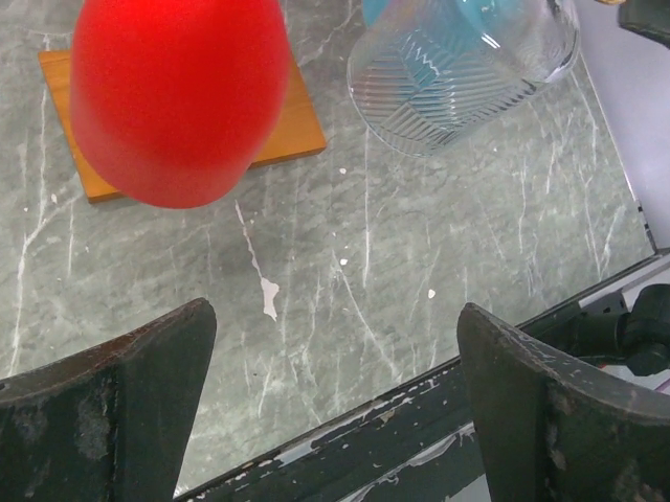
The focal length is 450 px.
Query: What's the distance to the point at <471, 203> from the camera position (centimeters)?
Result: 52.9 cm
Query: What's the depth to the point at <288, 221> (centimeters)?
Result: 42.9 cm
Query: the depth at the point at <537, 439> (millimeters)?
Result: 83 mm
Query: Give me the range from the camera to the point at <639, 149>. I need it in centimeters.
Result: 70.1 cm
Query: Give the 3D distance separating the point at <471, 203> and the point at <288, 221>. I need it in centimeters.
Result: 23.0 cm
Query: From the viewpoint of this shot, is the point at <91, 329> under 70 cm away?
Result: yes
